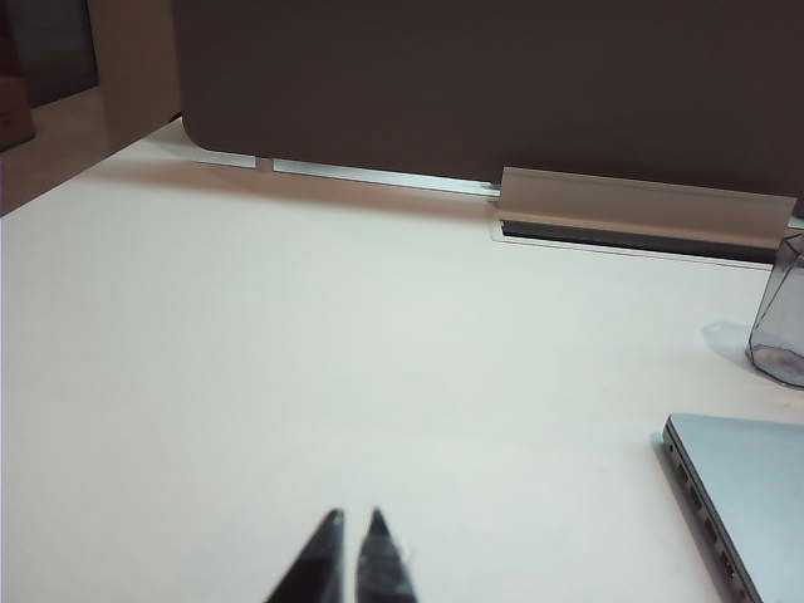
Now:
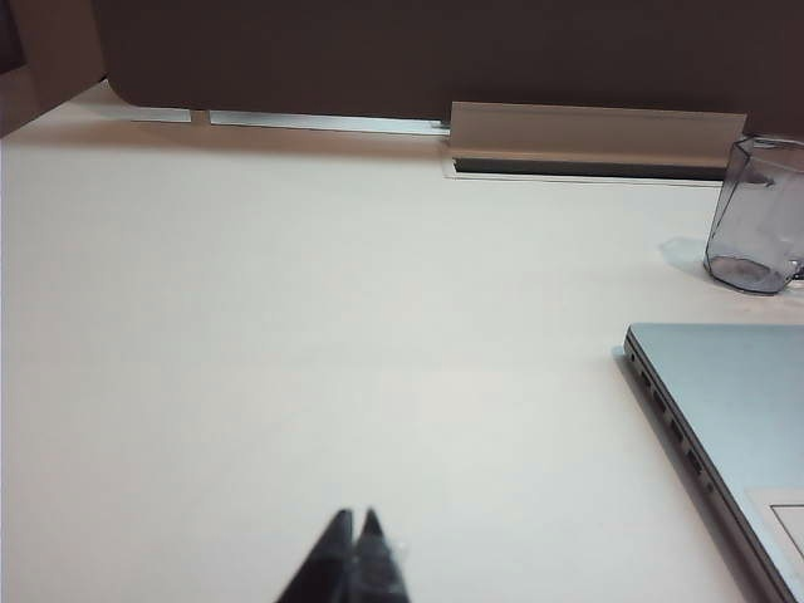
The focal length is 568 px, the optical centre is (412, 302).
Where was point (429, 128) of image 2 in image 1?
[479, 188]
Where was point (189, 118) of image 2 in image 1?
[253, 164]
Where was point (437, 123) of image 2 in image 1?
[488, 184]
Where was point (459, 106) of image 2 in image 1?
[510, 171]
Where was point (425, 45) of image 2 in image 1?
[482, 113]
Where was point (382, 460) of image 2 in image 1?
[420, 531]
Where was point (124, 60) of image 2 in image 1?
[201, 108]
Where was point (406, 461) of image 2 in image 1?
[443, 535]
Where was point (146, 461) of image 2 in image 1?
[200, 510]
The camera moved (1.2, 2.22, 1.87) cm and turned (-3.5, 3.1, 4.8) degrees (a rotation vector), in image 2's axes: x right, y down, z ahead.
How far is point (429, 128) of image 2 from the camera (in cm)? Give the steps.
Match in image 1: (479, 188)
Lens distortion: small
With the camera's turn undone = (479, 188) rotated by (3.5, -3.1, -4.8) degrees = (437, 148)
Disparity in y = 148 - 128 = 20 px
Pixels from centre = 148 - 302 = -154 px
Depth = (focal length · move down - pixels from centre · move ahead) / disparity = (568 · 2.22 - (-154) · 1.87) / 20 = (1260.96 - (-287.98)) / 20 = 1548.94 / 20 = 77.4 cm
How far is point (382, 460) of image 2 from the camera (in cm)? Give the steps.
Match in image 1: (420, 531)
Lens distortion: small
With the camera's turn undone = (420, 531) rotated by (3.5, -3.1, -4.8) degrees = (407, 491)
Disparity in y = 491 - 460 = 31 px
Pixels from centre = 491 - 302 = 189 px
Depth = (focal length · move down - pixels from centre · move ahead) / disparity = (568 · 2.22 - 189 · 1.87) / 31 = (1260.96 - 353.43) / 31 = 907.53 / 31 = 29.3 cm
